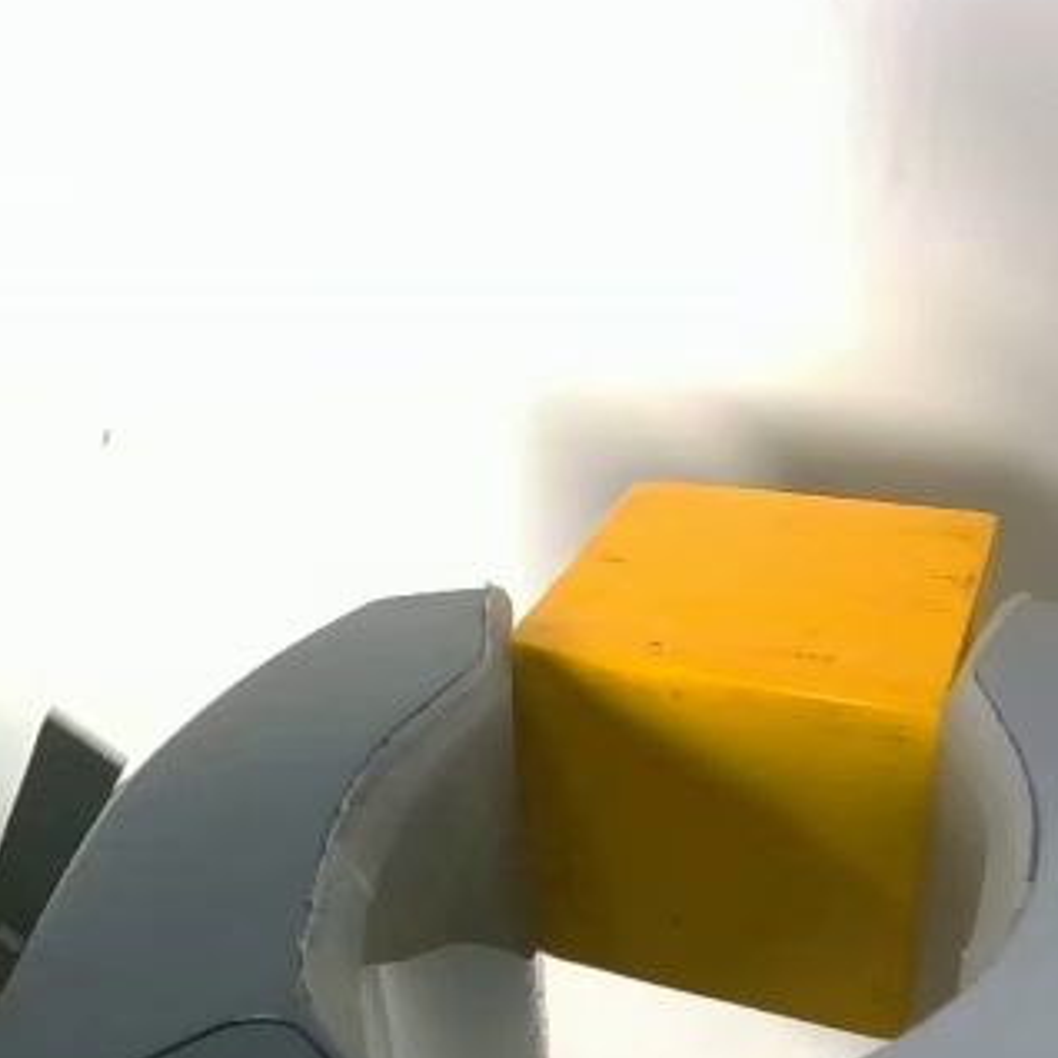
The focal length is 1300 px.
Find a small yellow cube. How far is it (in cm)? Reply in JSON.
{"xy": [760, 740], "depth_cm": 11.0}
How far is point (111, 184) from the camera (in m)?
0.20
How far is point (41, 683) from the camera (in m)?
0.27
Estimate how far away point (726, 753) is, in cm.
11.2
